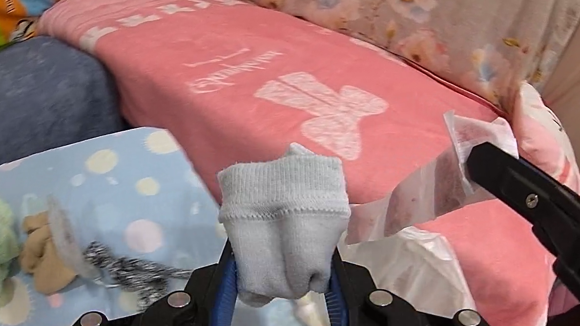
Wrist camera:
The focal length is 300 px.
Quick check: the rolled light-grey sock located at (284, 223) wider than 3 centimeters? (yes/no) yes
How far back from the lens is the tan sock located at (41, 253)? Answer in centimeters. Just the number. 23.5
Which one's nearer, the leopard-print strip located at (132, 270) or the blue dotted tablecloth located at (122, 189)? leopard-print strip
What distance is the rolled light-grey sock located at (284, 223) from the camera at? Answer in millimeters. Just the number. 98
